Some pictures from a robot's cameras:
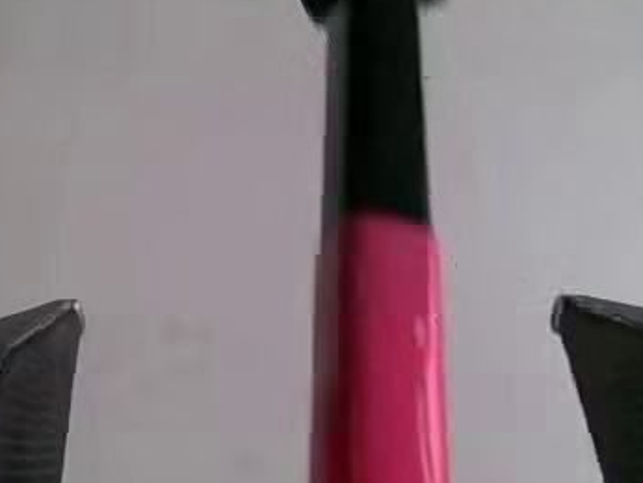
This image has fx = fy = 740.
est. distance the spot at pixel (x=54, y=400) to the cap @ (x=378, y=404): 3.9 cm
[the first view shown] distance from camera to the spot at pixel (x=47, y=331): 8.4 cm
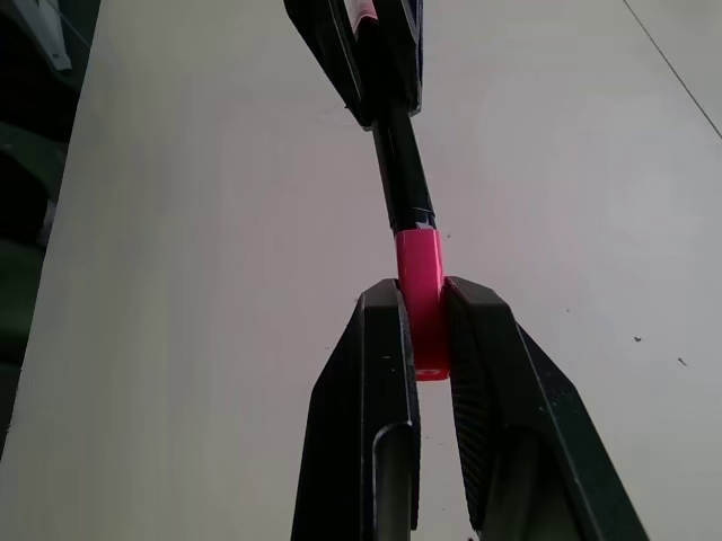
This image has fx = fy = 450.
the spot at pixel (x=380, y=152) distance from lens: 11.3 cm
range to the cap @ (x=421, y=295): 9.6 cm
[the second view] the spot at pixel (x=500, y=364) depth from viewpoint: 6.6 cm
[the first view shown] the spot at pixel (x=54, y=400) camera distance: 8.5 cm
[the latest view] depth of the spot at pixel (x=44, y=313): 19.0 cm
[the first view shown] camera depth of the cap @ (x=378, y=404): 8.5 cm
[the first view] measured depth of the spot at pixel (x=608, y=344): 9.4 cm
